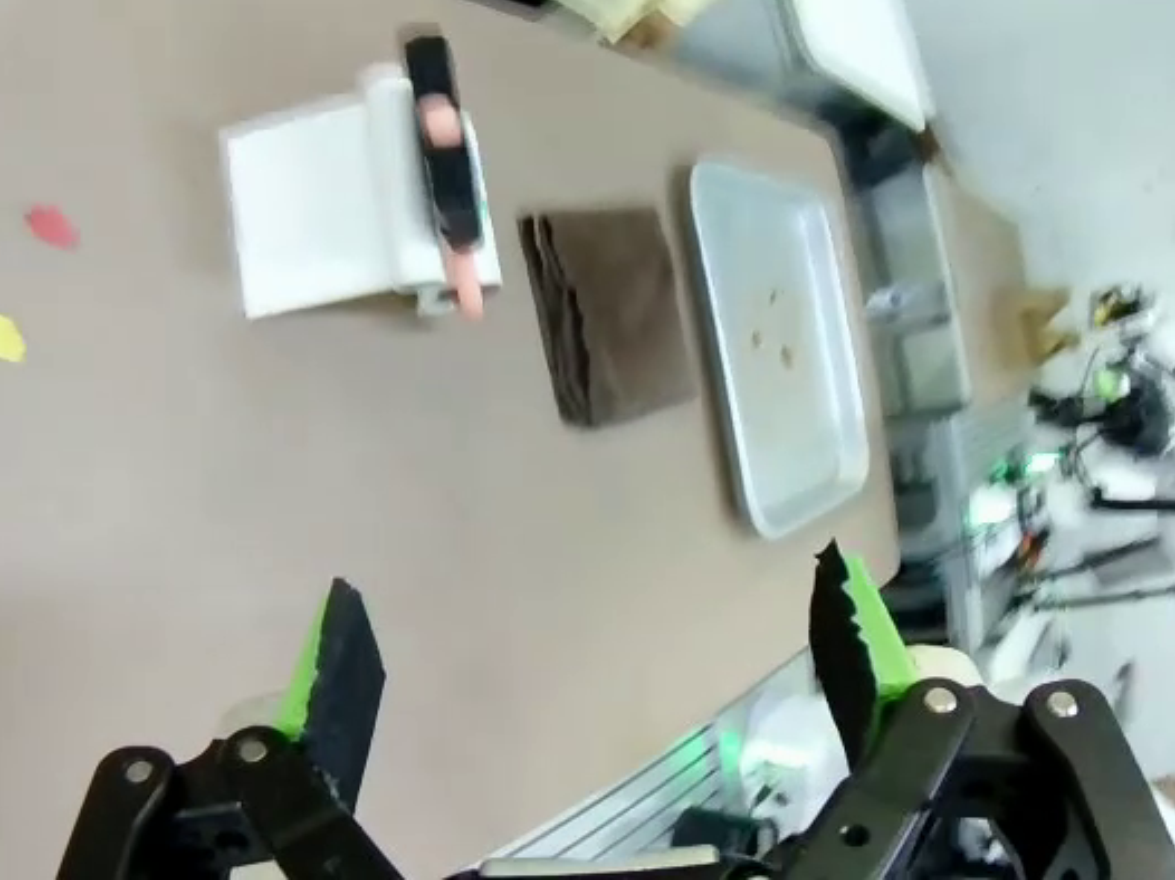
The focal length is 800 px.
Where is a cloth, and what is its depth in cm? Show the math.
Pixel: (599, 264)
Endpoints: (588, 213), (632, 418)
Span in pixels = √((632 − 588)² + (418 − 213)²) = 210 px
Real span ≈ 16.3 cm
Distance = focal length × real span ÷ span in pixels = 800 × 16.3 ÷ 210 = 62.1 cm
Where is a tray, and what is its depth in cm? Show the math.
Pixel: (794, 423)
Endpoints: (752, 173), (811, 519)
Span in pixels = √((811 − 752)² + (519 − 173)²) = 351 px
Real span ≈ 36.9 cm
Distance = focal length × real span ÷ span in pixels = 800 × 36.9 ÷ 351 = 84.1 cm
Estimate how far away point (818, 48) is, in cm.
113.4
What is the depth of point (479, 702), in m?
0.483
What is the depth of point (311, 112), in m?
0.423
